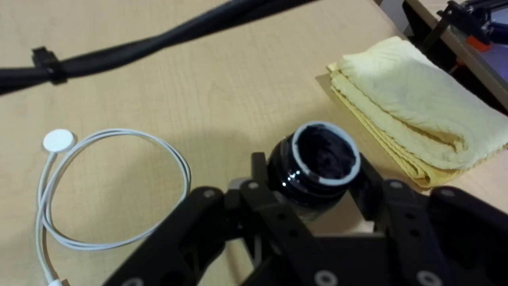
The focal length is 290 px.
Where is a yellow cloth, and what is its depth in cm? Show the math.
Location: (434, 126)
Edges: (370, 48), (474, 165)
Size in pixels = √((474 - 370)² + (165 - 48)²) = 157 px
Actual size ≈ 20.0 cm
Depth = focal length × actual size / size in pixels = 290 × 20.0 / 157 = 36.9 cm
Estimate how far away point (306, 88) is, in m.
0.412
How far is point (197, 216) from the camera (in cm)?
10.3
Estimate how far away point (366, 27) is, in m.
0.515
